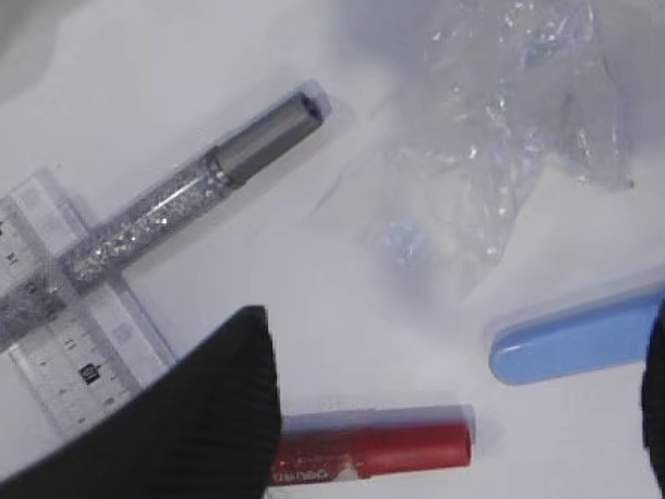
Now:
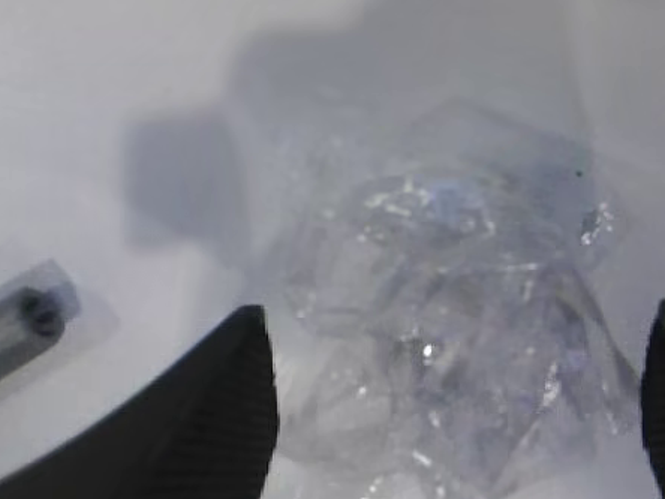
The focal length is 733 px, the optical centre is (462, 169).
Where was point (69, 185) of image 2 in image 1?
[322, 27]
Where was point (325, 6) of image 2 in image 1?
out of view
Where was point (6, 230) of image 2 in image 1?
[284, 60]
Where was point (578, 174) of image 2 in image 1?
out of view
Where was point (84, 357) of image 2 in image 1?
[335, 141]
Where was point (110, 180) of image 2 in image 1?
[346, 22]
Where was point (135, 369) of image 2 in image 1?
[367, 148]
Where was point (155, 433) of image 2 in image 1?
on the gripper
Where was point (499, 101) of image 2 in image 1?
out of view
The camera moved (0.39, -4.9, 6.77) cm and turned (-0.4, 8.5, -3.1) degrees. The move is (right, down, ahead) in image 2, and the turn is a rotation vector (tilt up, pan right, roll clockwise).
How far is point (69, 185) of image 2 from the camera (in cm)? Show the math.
Same point in image 1: (322, 27)
Lens distortion: small
Corrected for the turn = (322, 27) rotated by (0.4, -8.5, 3.1) degrees = (213, 5)
Parallax in y = 5 − 185 = -180 px
Pixels from centre = 5 − 169 = -164 px
Depth = (focal length × move down − pixels from centre × move ahead) ÷ parallax = (733 × (-4.9) − (-164) × 6.77) ÷ (-180) = (-3591.7 − (-1110.28)) ÷ (-180) = -2481.42 ÷ (-180) = 13.8 cm
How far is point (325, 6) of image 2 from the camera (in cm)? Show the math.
Same point in image 1: out of view, so can't triangulate
Depth ≈ 13.7 cm
